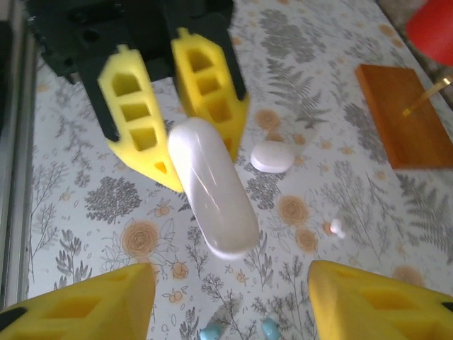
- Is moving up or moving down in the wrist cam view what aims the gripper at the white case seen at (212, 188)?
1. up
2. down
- 1
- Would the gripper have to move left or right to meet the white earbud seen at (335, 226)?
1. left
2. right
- 2
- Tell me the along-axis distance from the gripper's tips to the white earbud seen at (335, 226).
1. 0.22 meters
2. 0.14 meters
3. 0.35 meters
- 1
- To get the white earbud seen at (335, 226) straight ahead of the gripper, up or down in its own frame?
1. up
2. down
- 2
